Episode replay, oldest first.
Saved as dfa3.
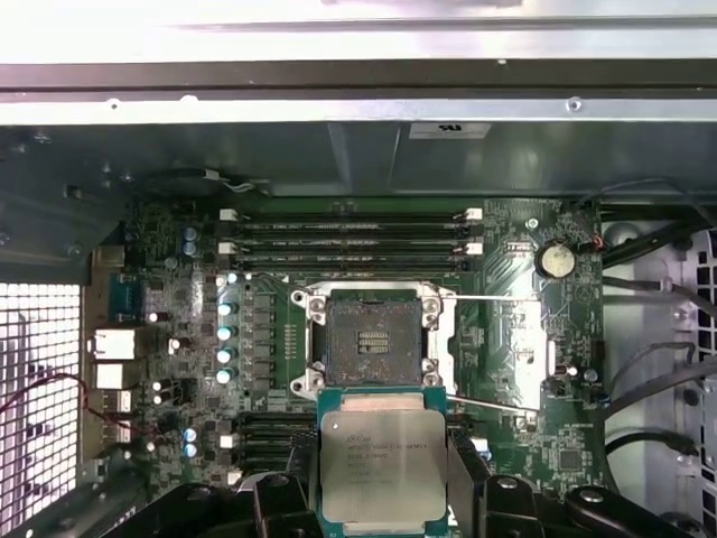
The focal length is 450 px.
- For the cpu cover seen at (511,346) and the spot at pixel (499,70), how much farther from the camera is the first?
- 14.5cm
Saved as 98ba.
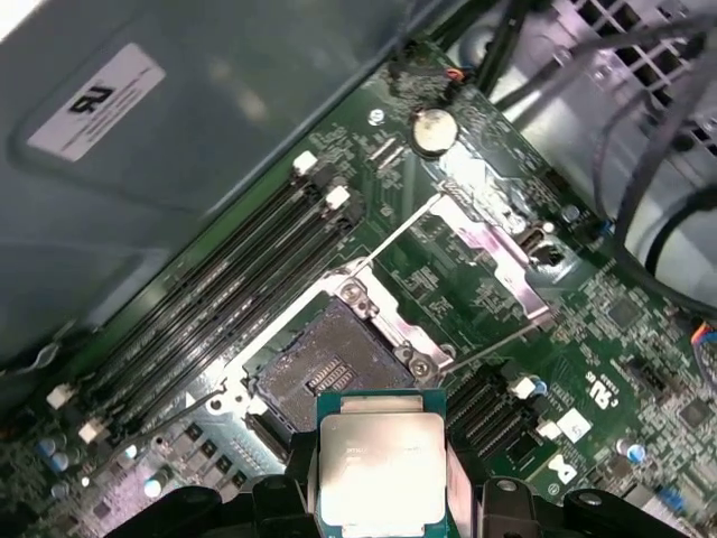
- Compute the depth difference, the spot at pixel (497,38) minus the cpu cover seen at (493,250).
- 5.3cm
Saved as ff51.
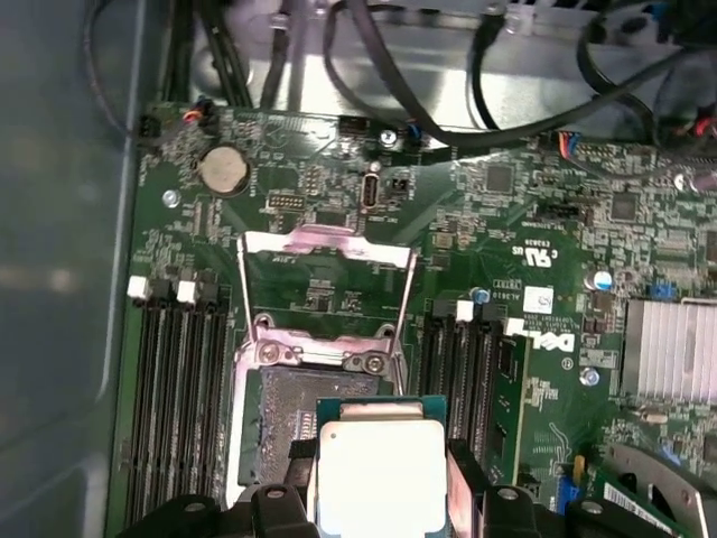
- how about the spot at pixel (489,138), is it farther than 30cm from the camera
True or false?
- false
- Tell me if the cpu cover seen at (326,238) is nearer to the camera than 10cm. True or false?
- false
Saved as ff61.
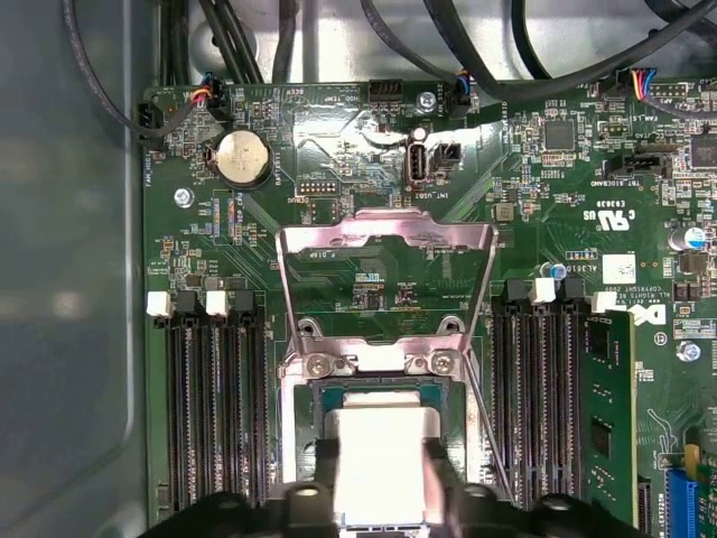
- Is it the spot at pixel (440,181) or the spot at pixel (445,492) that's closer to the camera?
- the spot at pixel (445,492)
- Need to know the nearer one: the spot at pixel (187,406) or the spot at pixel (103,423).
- the spot at pixel (103,423)
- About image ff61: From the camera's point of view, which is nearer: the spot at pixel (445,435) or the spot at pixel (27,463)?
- the spot at pixel (27,463)
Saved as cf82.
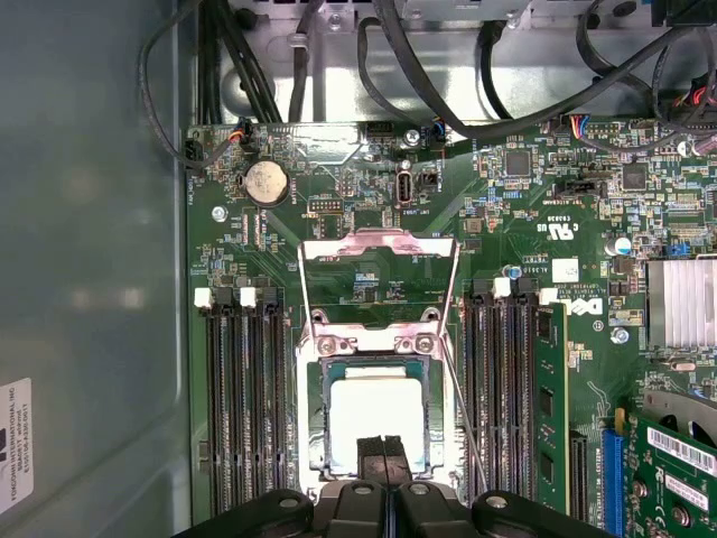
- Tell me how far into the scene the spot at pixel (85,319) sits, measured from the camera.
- 13.8cm
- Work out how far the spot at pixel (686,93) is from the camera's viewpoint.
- 21.5cm
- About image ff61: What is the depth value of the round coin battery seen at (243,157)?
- 16.6cm
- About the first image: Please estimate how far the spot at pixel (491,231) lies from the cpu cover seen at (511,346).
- 7.3cm
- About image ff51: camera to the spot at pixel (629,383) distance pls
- 19.4cm
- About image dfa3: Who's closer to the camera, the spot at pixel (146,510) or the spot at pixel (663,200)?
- the spot at pixel (146,510)
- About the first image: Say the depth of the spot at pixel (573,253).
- 27.6cm
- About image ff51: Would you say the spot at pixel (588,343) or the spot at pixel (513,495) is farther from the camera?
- the spot at pixel (588,343)
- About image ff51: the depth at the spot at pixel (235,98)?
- 21.0cm
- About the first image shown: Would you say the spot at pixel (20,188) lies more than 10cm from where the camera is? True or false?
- true
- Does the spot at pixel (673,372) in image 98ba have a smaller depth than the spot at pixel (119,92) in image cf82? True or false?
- false
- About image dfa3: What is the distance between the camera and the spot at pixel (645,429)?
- 28.4cm
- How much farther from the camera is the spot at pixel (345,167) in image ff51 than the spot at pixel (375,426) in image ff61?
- 3.6cm
